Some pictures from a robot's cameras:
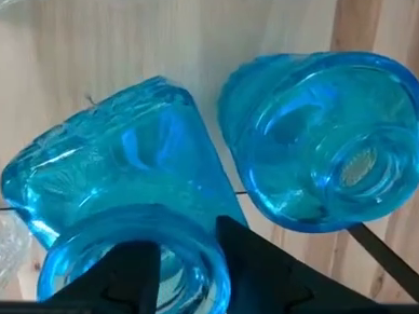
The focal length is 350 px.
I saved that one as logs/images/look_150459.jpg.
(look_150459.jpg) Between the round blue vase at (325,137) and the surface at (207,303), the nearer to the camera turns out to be the surface at (207,303).
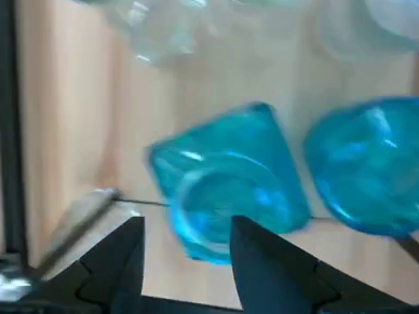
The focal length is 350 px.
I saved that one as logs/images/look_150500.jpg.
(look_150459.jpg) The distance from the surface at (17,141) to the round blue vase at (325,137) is 15.6 cm.
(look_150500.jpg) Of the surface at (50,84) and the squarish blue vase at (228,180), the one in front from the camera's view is the squarish blue vase at (228,180).
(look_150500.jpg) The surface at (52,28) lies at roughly 29.6 cm from the camera.
